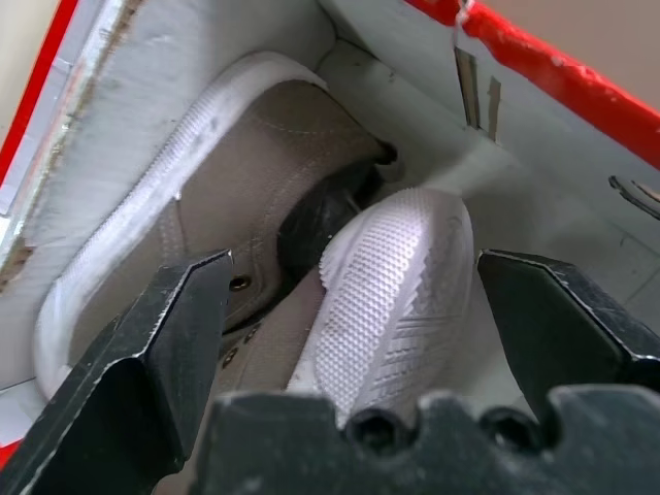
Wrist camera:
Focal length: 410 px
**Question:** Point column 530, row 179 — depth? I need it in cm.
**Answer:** 14.2

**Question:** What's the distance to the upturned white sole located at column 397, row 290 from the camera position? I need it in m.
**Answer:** 0.091

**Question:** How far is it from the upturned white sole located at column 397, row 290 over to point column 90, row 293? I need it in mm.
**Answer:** 102

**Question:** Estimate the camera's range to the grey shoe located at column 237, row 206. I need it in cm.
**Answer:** 12.6

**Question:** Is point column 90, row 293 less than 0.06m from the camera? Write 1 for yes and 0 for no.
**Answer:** 0

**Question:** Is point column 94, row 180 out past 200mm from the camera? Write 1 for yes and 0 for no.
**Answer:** 0

